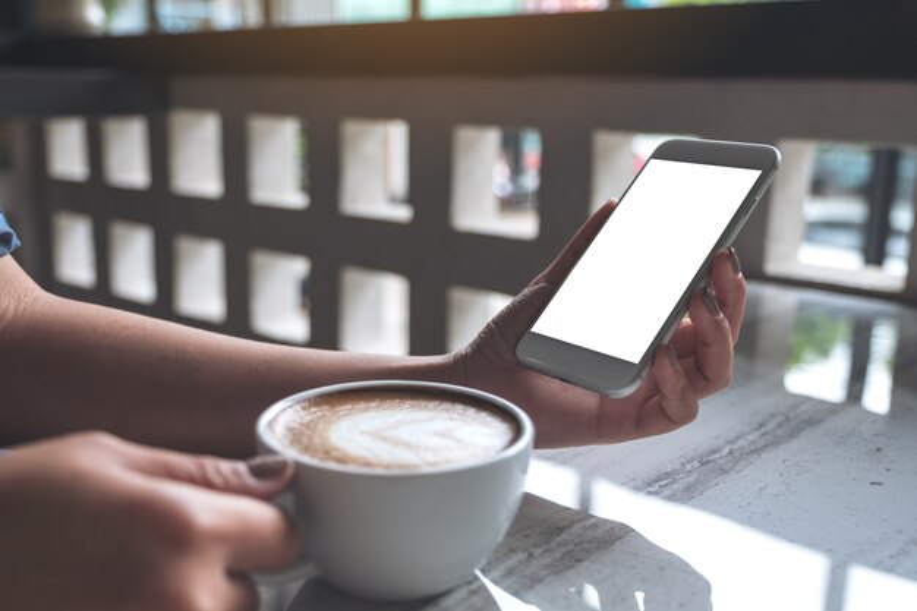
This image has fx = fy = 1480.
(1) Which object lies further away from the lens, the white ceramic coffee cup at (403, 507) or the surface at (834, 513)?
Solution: the surface at (834, 513)
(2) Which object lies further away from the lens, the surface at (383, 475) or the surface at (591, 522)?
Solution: the surface at (591, 522)
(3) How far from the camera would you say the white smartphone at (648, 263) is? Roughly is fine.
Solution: 67 centimetres
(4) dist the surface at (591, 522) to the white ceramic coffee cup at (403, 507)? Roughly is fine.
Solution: 15 centimetres
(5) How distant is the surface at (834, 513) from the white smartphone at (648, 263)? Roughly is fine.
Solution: 14 centimetres
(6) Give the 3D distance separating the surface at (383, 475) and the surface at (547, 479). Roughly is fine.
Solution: 19 centimetres
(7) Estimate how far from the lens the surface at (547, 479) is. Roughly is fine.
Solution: 65 centimetres
